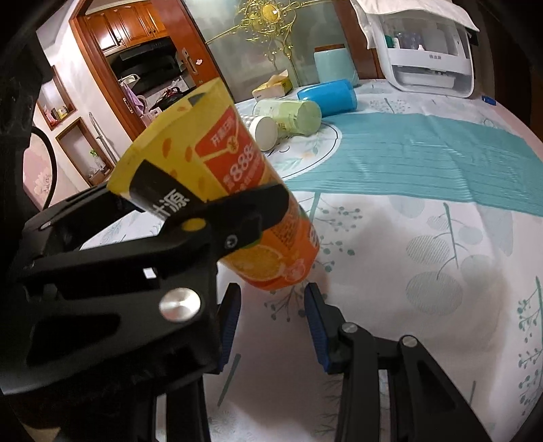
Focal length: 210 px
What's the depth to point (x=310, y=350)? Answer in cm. It's 11.3 cm away.
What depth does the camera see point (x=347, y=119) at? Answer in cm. It's 30.0 cm away.
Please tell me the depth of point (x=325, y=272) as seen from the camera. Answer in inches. Somewhere near 5.7 in.
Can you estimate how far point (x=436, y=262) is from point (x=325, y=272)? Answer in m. Straight line: 0.085 m.
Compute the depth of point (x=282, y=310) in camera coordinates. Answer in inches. Point (x=282, y=310) sits about 5.4 in away.
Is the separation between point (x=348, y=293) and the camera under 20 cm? yes
